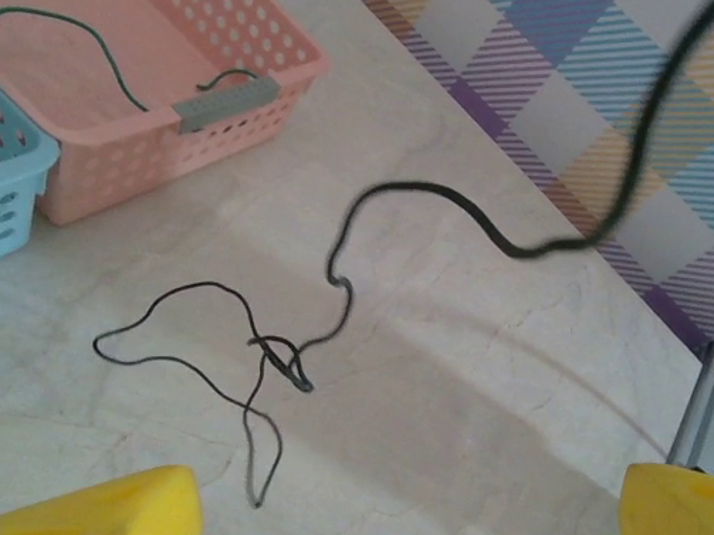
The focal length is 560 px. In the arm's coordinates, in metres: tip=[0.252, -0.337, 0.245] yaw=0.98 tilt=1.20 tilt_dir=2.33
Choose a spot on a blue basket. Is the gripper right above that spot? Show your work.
Blue basket: at (17, 169)
Going straight down, the gripper lands: below the image
Gap right in the image ≈ -0.118 m
Gap up in the image ≈ 0.160 m
Image right, in the arm's axes = (cos(yaw), sin(yaw)) = (cos(0.98), sin(0.98)) = (0.557, 0.830)
Image up, in the arm's axes = (-sin(yaw), cos(yaw)) = (-0.830, 0.557)
Move = gap right × image right + gap up × image up = -0.118 × (0.557, 0.830) + 0.160 × (-0.830, 0.557) = (-0.199, -0.009) m
Goal = tip + move = (0.252, -0.337) + (-0.199, -0.009) = (0.053, -0.346) m
Distance to move = √((-0.199)² + (-0.009)²) = 0.199 m
Lined up (within 0.02 m)? 0.199 ≥ 0.02, so no
